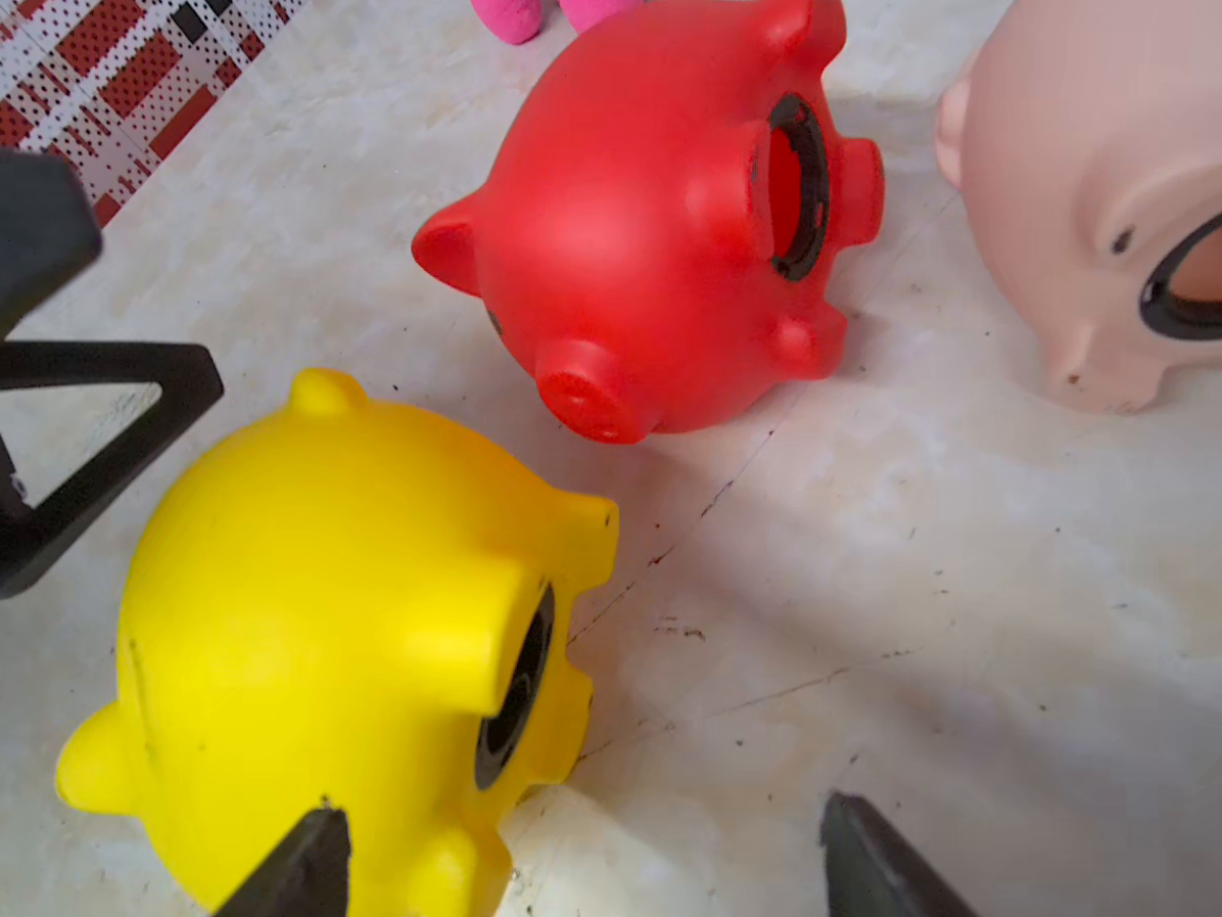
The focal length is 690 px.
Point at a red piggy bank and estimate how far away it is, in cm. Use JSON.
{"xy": [675, 198], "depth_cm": 16.3}
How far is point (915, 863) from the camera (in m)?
0.083
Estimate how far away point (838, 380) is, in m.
0.223
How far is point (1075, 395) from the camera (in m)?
0.175
